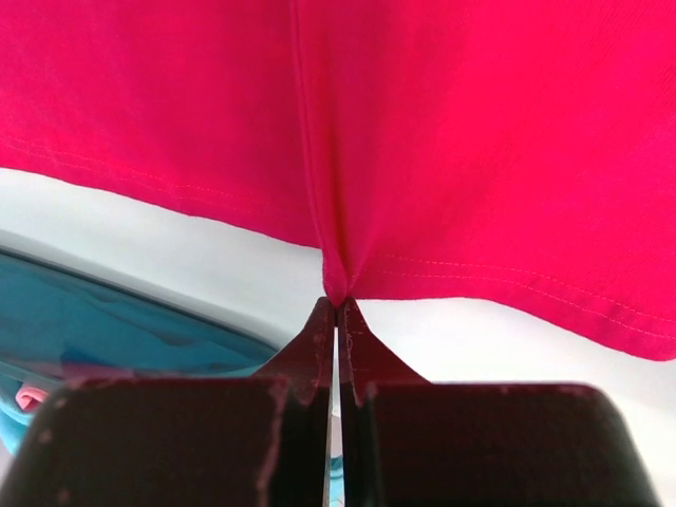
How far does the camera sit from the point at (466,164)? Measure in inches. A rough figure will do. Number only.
5

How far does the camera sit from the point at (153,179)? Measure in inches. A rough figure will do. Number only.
7

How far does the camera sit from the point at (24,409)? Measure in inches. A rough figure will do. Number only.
8

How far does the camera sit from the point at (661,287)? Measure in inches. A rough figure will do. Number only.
6

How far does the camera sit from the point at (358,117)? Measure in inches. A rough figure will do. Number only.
5

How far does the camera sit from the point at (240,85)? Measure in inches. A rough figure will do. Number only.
5

